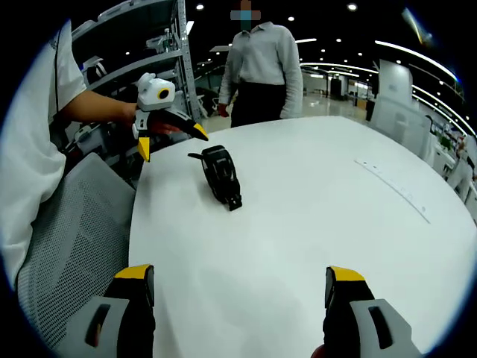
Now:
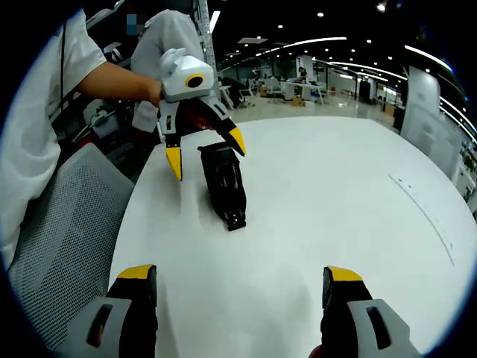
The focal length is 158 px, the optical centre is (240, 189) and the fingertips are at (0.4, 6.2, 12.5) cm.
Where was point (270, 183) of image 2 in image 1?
[255, 176]
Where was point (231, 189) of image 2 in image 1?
[229, 178]
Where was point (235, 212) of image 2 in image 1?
[233, 196]
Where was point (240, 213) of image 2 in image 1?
[237, 196]
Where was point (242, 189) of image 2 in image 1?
[236, 179]
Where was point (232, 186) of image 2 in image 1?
[229, 176]
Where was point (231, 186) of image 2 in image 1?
[229, 176]
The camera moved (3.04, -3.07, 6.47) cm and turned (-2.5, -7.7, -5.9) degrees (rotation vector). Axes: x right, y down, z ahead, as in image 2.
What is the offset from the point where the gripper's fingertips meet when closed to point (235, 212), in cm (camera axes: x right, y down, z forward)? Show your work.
Same point in image 1: (233, 196)
Lens distortion: small
Corrected for the turn = (233, 196) rotated by (2.5, 7.7, 5.9) degrees = (254, 189)
Disparity in y = 189 - 212 = -23 px
Pixels from centre = 189 - 189 = 0 px
Depth = (focal length × move down - pixels from centre × move ahead) / disparity = (158 × (-3.07) - 0 × 6.47) / (-23) = (-485.06 - 0) / (-23) = -485.06 / (-23) = 21.1 cm
Right of the camera = (x - centre x) × depth / focal length = (235 - 240) × 21.1 / 158 = -0.7 cm
Down from the camera = (y - centre y) × depth / focal length = (212 - 189) × 21.1 / 158 = 3.1 cm
Offset = (right, down, depth) - fingertips = (-0.7, 3.1, 21.1) - (0.4, 6.2, 12.5) = (-1.1, -3.1, 8.6) cm
Would closing now pinch that exact spot? no
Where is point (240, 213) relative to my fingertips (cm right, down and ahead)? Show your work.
Same point in image 1: (237, 196)
Lens distortion: small
Corrected for the turn = (237, 196) rotated by (2.5, 7.7, 5.9) degrees = (258, 190)
Disparity in y = 190 - 213 = -23 px
Pixels from centre = 190 - 189 = 1 px
Depth = (focal length × move down - pixels from centre × move ahead) / disparity = (158 × (-3.07) - 1 × 6.47) / (-23) = (-485.06 - 6.47) / (-23) = -491.53 / (-23) = 21.4 cm
Right of the camera = (x - centre x) × depth / focal length = (240 - 240) × 21.4 / 158 = 0.0 cm
Down from the camera = (y - centre y) × depth / focal length = (213 - 189) × 21.4 / 158 = 3.3 cm
Offset = (right, down, depth) - fingertips = (0.0, 3.3, 21.4) - (0.4, 6.2, 12.5) = (-0.4, -2.9, 8.9) cm
Would closing now pinch that exact spot? no
